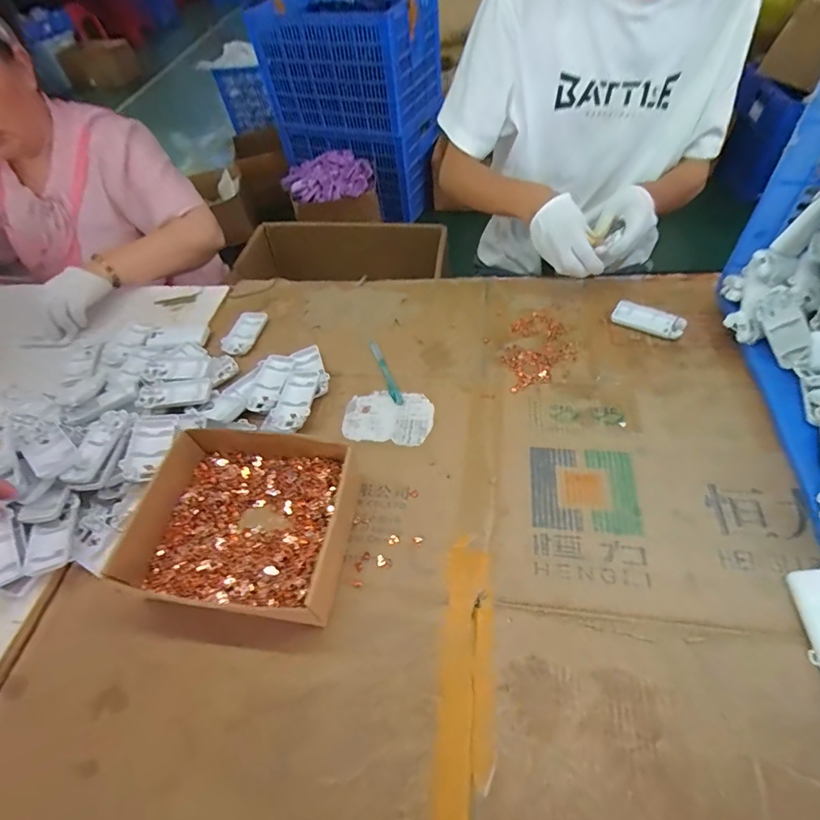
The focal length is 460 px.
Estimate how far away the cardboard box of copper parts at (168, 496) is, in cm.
50.3
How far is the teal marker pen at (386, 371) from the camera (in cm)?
65.4
